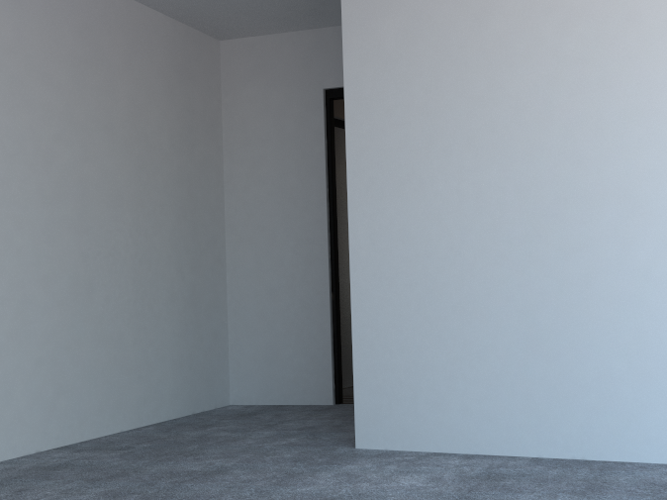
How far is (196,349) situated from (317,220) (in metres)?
1.13

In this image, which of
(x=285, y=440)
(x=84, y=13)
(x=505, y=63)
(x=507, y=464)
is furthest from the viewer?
(x=84, y=13)

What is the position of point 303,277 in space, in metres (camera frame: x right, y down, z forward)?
(-0.19, 0.18, 5.92)

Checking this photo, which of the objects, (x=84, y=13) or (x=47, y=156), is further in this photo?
(x=84, y=13)

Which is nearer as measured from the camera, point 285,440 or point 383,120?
point 383,120

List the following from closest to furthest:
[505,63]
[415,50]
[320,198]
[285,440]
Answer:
[505,63], [415,50], [285,440], [320,198]

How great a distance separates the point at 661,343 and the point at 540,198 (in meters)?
0.79

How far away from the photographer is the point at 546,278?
3.58 metres

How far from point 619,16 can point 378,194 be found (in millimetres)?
1339

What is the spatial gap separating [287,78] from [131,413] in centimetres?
238

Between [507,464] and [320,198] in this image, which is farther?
[320,198]

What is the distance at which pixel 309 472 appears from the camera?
142 inches

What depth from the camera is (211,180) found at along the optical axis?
6071 mm

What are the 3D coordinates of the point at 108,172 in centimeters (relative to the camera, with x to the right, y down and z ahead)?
(-123, -43, 516)

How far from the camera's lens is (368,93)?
411 centimetres

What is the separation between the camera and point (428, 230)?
391 cm

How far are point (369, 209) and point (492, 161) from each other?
25.8 inches

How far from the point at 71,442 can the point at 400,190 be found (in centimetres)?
221

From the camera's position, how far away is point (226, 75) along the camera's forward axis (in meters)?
6.23

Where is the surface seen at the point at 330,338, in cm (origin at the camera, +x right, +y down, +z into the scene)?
(-2, 58, 583)

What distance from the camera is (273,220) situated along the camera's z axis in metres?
6.04

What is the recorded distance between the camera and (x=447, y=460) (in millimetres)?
3649

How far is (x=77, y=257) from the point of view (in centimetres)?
491
